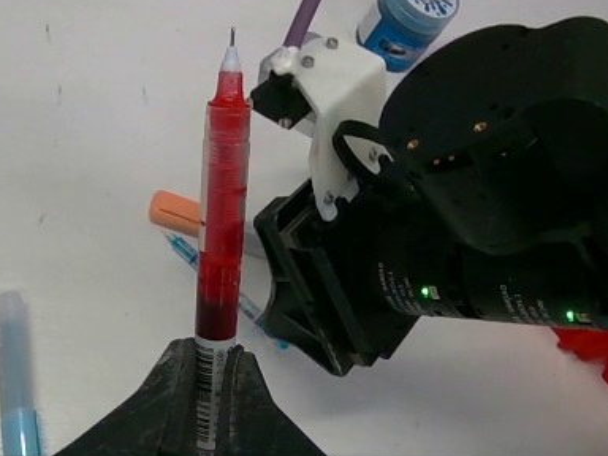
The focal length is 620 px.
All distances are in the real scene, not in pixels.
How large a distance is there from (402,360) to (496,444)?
0.321 ft

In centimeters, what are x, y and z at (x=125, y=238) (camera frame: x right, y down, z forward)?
(-12.5, 0.7, 42.7)

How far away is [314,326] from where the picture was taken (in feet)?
1.04

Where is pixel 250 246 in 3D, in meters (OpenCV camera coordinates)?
(-0.039, 0.014, 0.455)

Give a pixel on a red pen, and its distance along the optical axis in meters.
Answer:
[217,220], 0.132 meters

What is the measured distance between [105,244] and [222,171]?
314 millimetres

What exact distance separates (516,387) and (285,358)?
201 mm

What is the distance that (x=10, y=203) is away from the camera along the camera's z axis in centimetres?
40.3

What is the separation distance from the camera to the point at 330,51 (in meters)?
0.28

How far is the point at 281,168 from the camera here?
50.7 cm

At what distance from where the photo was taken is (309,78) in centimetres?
27.0

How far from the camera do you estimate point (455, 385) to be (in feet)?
1.60

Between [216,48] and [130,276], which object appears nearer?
[130,276]

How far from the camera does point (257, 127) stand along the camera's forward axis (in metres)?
0.52

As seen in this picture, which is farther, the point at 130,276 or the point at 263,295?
the point at 263,295

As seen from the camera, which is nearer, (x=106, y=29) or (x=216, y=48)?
(x=106, y=29)

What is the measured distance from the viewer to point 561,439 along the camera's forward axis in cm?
50.6

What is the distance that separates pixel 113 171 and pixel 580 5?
0.61 meters
